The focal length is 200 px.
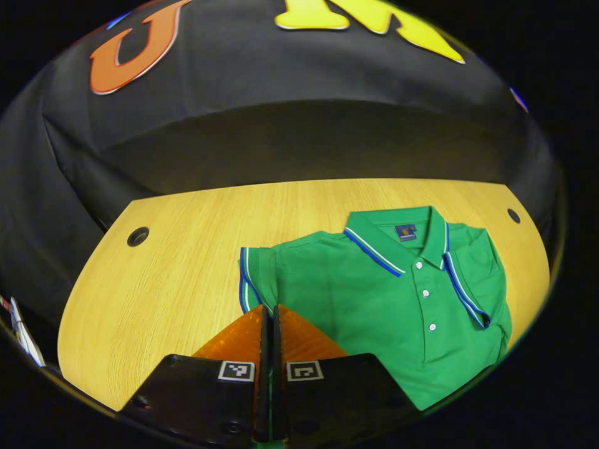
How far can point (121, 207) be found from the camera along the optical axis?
38.9cm

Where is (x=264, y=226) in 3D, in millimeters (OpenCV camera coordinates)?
(-48, 2, 276)

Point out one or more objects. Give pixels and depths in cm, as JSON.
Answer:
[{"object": "green polo shirt", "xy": [388, 299], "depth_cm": 17.9}, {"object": "wooden table", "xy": [176, 262], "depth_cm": 23.2}]

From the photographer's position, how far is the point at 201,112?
0.778 feet

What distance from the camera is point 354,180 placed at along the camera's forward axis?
35.3 centimetres

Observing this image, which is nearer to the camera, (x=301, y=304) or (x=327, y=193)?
(x=301, y=304)

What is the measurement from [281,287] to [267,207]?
151mm

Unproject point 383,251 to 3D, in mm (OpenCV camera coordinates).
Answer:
(102, 36, 224)

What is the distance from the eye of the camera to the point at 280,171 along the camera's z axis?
1.116 ft

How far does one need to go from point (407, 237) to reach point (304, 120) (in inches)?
9.28

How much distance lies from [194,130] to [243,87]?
115mm

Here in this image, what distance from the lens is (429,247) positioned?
21.6cm

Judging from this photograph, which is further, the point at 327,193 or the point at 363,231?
the point at 327,193

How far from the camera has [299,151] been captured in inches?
12.04

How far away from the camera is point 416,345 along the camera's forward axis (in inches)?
5.31

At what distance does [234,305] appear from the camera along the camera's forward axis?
0.616ft

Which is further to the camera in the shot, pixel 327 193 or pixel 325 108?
pixel 327 193

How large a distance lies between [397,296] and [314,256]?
0.109m
